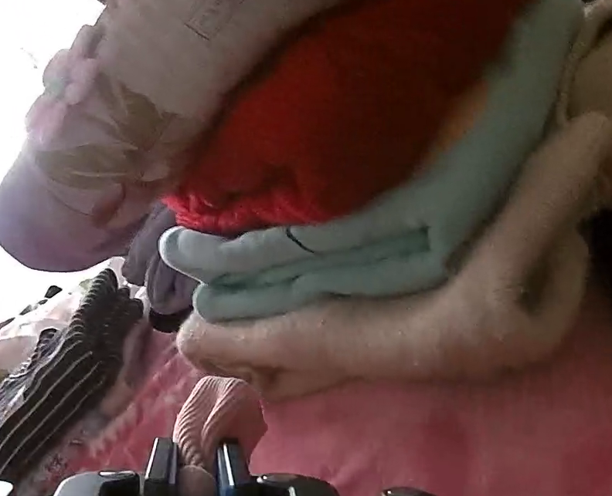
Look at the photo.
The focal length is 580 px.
[request] What depth would a depth sensor at the camera report for the bed cover at (x=450, y=450)? A rough figure will do.
[reply] 17 centimeters.
[request] Please compute the straight-line distance between point (x=76, y=392) and the bed cover at (x=450, y=450). A rough figure will do.
[reply] 30 centimeters.
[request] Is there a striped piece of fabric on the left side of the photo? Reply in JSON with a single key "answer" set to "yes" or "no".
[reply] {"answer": "yes"}
[request] From the camera, how far is point (x=486, y=384)? A rough figure will do.
[reply] 17 centimeters.
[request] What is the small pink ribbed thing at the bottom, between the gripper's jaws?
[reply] It is a small piece of ribbed pink fabric, which looks like a rolled-up sock.
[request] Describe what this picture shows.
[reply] A gripper holds a small pink ribbed piece of cloth over a pinkish-red cover, in front of a stack of folded red, pale green and beige fabrics, with dark striped cloth to the left and bright light behind.
[request] How far from the camera would you say point (x=70, y=253) is? A rough figure will do.
[reply] 19 centimeters.
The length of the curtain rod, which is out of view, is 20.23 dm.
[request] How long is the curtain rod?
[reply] The curtain rod is 20.23 dm long.
